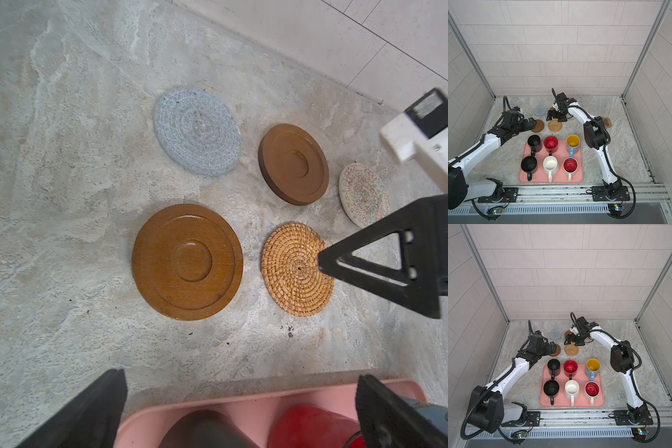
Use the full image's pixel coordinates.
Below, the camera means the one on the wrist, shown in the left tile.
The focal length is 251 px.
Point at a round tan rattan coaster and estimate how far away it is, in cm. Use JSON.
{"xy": [295, 267], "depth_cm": 30.7}
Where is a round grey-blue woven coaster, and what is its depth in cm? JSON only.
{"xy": [197, 131], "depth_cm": 29.3}
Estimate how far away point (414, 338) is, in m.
0.371
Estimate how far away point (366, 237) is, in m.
0.176
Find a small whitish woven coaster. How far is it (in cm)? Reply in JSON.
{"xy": [362, 196], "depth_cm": 38.9}
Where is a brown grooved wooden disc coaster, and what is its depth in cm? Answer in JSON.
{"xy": [187, 261], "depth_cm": 25.1}
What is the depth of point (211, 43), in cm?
34.7
